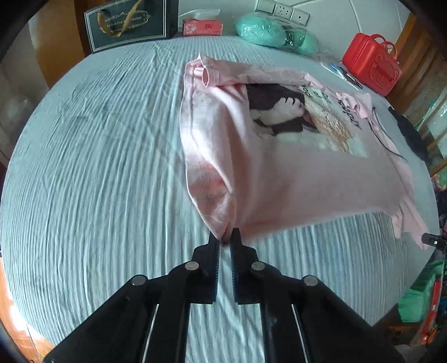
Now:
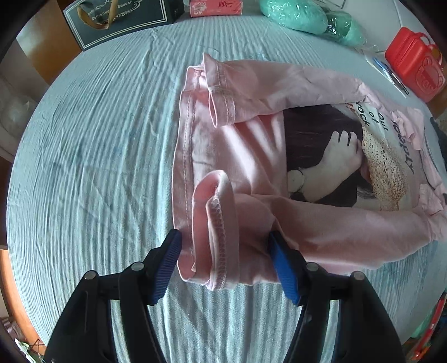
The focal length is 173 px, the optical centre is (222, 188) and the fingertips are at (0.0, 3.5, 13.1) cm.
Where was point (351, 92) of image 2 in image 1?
[297, 79]
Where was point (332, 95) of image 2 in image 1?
[280, 79]
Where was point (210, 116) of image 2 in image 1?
[203, 84]
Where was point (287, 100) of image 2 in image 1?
[248, 77]
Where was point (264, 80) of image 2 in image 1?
[235, 69]
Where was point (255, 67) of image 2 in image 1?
[229, 64]
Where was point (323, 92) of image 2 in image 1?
[274, 77]
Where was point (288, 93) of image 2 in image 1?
[249, 74]
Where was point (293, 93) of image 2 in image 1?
[253, 75]
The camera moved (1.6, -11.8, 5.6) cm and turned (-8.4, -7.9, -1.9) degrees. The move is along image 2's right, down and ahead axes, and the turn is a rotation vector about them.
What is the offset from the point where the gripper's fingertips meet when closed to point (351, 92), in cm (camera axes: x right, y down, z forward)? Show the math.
Same point in image 1: (297, 79)
Lens distortion: too large to triangulate
Estimated depth ≈ 15.6 cm
Right of the camera ≈ 17.2 cm
Down from the camera ≈ -12.9 cm
Offset = (right, down, depth) - fingertips = (17.2, -12.9, 15.6) - (0.0, 3.5, 13.1) = (17.2, -16.4, 2.5) cm
Would the fingertips close on that exact spot? no
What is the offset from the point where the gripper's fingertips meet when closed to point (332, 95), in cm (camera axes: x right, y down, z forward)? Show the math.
Same point in image 1: (280, 79)
Lens distortion: too large to triangulate
Estimated depth ≈ 15.0 cm
Right of the camera ≈ 12.8 cm
Down from the camera ≈ -11.0 cm
Offset = (right, down, depth) - fingertips = (12.8, -11.0, 15.0) - (0.0, 3.5, 13.1) = (12.8, -14.5, 1.9) cm
Would the fingertips close on that exact spot? no
